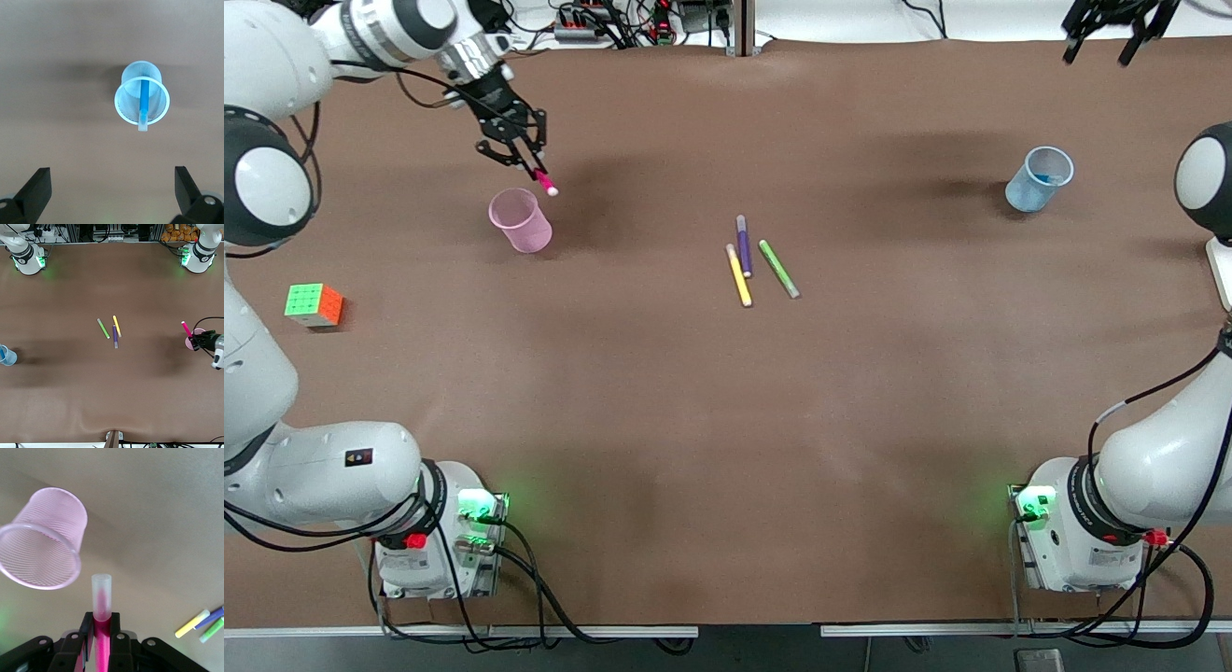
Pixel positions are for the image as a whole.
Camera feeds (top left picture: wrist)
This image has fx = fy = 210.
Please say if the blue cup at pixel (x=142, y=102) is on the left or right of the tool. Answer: I'm going with right.
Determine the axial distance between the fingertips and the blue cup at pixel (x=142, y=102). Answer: About 0.208 meters along the axis.
